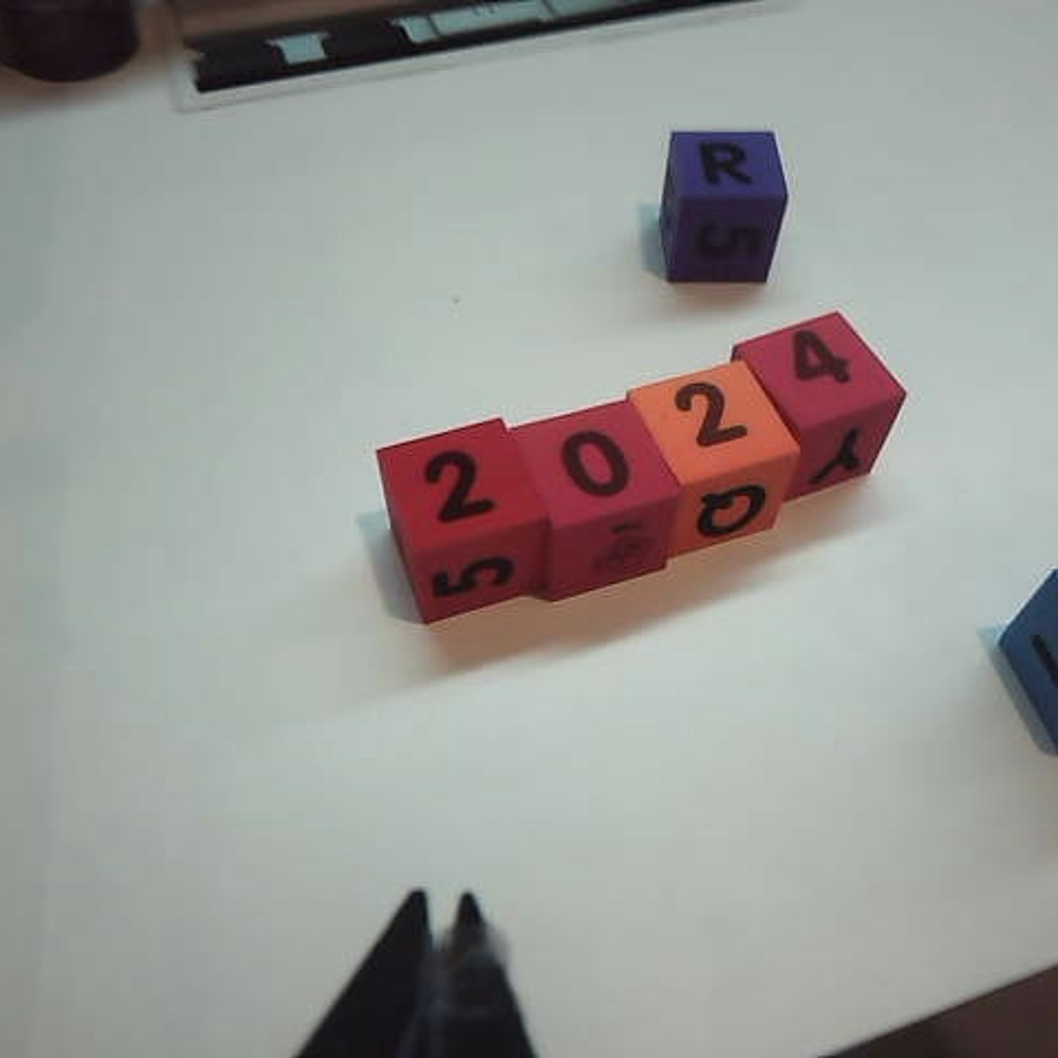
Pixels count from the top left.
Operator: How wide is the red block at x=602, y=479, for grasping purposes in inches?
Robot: About 2 inches.
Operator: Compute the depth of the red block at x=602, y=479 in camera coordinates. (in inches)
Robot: About 14 inches.
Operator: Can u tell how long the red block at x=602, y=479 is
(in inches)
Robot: About 3 inches.
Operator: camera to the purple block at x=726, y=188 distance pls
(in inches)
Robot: About 18 inches.
